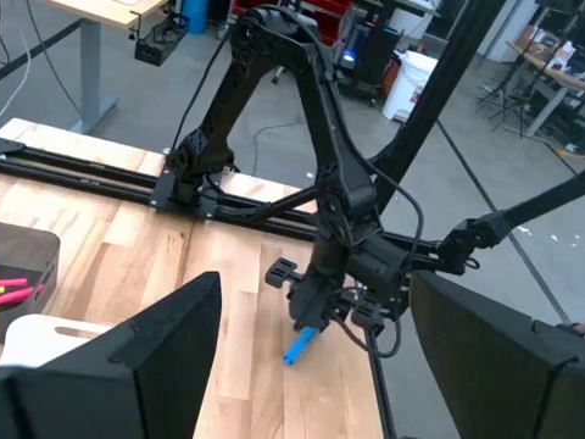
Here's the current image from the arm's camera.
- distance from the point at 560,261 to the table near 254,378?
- 3.18 m
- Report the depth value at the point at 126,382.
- 0.05 m
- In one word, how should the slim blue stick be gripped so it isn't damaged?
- Gently
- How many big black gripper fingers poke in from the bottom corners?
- There are two big black gripper fingers.
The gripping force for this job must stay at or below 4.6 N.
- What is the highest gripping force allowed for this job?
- The highest gripping force allowed is 4.6 N.
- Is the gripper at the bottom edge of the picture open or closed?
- It is open.
